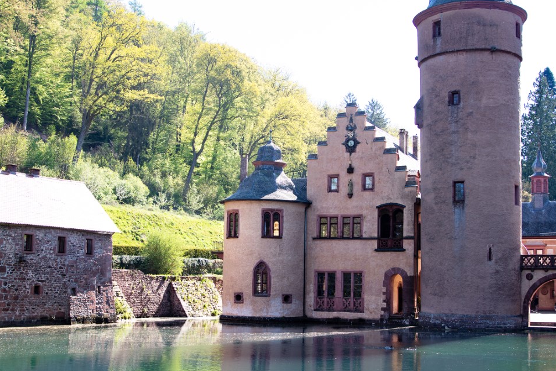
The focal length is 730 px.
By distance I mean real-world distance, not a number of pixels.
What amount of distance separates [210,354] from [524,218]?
111 ft

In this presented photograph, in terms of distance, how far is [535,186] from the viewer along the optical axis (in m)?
50.8

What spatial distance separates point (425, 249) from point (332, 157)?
761 cm

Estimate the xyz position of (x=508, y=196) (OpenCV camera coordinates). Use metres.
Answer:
(11.06, 0.54, 34.80)

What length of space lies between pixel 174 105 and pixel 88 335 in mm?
39309

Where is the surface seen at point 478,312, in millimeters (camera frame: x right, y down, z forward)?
(9531, 6030, 34199)

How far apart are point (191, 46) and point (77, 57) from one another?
36.2 ft

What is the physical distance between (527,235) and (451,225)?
16.4 meters

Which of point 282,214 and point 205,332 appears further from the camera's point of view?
point 282,214

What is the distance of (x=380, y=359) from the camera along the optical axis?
22120mm

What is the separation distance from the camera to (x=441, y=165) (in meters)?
35.6

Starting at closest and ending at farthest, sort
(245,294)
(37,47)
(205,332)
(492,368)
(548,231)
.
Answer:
(492,368) → (205,332) → (245,294) → (548,231) → (37,47)

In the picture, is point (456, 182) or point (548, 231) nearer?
point (456, 182)

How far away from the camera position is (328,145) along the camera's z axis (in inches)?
1579

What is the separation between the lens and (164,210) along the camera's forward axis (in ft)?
182

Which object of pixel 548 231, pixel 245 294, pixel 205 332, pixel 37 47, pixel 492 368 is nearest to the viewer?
pixel 492 368

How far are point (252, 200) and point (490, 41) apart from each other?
47.1 feet

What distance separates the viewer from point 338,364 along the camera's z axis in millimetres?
20667

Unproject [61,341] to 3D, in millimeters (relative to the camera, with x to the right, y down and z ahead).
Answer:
(-7945, 5737, 26655)

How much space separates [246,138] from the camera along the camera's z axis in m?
66.1

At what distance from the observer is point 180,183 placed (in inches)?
2427

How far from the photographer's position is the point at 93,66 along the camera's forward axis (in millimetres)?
56909

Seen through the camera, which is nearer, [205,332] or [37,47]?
[205,332]
